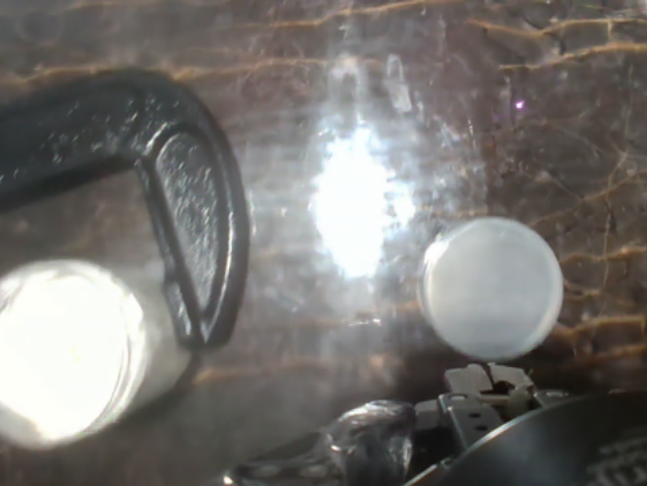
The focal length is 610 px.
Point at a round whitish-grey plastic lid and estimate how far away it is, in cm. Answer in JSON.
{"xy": [492, 282], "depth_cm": 28.5}
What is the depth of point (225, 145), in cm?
29.3
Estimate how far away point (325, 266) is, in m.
0.300
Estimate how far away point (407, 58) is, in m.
0.305
